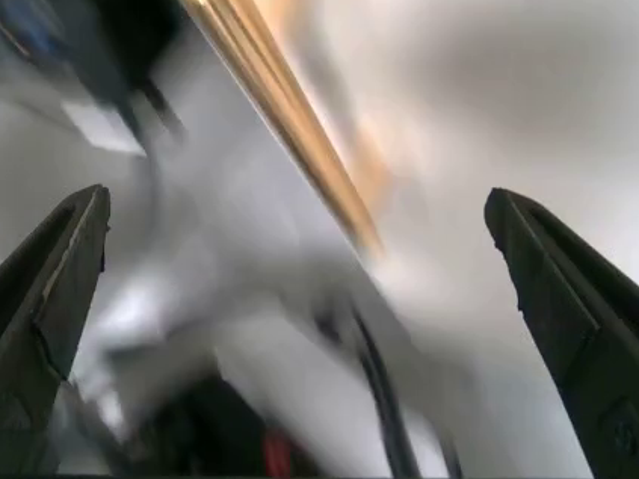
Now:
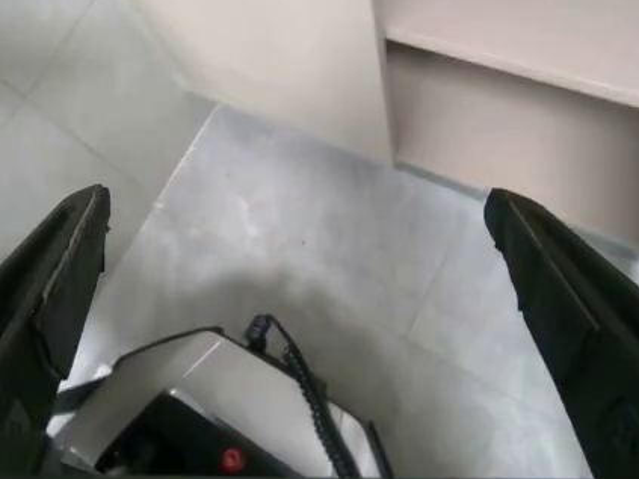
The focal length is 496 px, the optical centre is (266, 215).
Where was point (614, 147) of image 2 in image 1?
out of view
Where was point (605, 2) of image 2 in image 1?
out of view
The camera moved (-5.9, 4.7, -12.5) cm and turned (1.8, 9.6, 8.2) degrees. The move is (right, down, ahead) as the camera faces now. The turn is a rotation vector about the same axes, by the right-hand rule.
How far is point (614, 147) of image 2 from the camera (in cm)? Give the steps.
In image 1: out of view, so can't triangulate
Estimated depth ≈ 70.3 cm
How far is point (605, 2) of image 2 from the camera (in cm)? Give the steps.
In image 1: out of view, so can't triangulate
Estimated depth ≈ 50.5 cm
